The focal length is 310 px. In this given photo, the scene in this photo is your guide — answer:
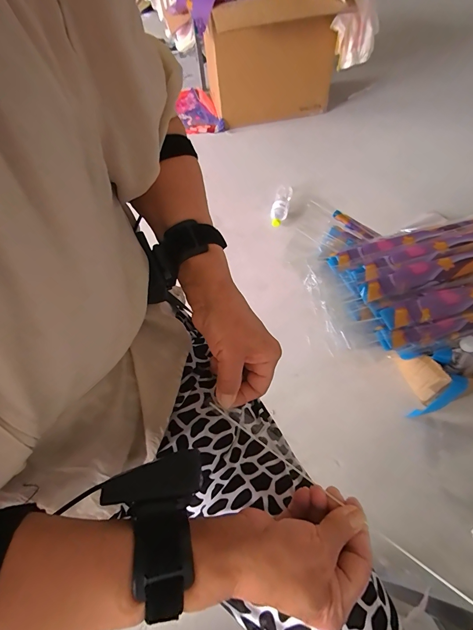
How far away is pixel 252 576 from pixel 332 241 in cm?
72.2

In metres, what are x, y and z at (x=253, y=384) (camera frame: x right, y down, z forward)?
(0.017, 0.066, 0.297)

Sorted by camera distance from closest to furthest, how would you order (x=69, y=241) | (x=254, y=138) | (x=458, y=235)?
(x=69, y=241)
(x=458, y=235)
(x=254, y=138)

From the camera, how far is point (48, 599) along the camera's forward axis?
0.541 feet

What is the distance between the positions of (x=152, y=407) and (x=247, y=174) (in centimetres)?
140.0

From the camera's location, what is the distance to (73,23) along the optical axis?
0.149 metres

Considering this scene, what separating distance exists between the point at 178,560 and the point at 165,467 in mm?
63

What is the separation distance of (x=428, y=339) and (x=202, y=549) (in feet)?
2.053

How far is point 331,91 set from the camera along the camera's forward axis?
67.59 inches

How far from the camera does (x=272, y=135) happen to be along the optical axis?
5.537 ft

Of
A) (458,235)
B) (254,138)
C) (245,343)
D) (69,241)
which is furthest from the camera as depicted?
(254,138)

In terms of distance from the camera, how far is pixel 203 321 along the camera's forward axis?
28.2 centimetres

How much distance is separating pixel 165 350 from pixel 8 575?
0.590 feet

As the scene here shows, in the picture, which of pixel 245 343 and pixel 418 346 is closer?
pixel 245 343

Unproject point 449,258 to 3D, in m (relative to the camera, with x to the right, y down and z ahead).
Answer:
(0.465, -0.123, 0.680)

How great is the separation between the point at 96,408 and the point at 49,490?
0.238 feet

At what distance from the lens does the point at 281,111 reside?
1745 millimetres

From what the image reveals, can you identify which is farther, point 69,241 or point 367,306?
point 367,306

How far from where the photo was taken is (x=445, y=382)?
2.286ft

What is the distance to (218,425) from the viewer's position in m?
0.303

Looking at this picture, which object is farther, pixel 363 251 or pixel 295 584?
pixel 363 251

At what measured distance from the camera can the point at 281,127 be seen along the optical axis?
1.737 meters

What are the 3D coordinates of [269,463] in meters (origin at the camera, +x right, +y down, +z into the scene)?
(0.032, 0.142, 0.299)
